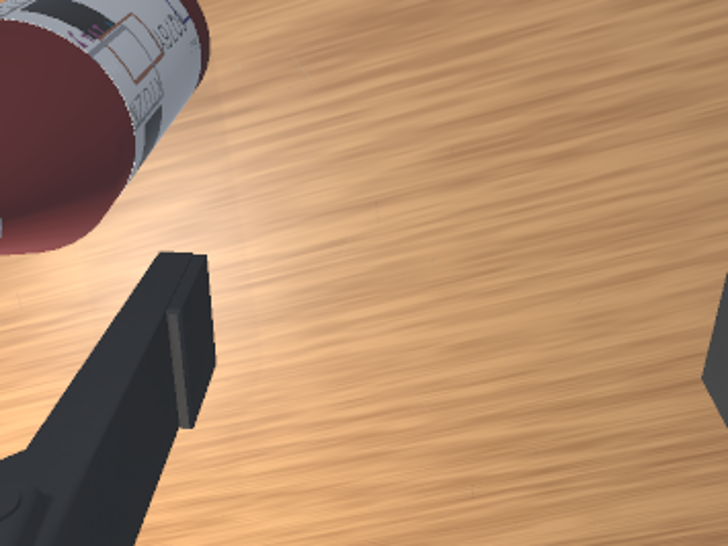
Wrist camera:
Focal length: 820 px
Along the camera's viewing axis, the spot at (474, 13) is 284 mm out.
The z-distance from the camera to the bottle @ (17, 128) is 184 mm.
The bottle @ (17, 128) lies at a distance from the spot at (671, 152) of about 231 mm.
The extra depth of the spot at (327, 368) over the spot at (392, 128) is 62 mm.
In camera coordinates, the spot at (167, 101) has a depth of 246 mm.
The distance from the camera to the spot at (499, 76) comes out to 296 mm.
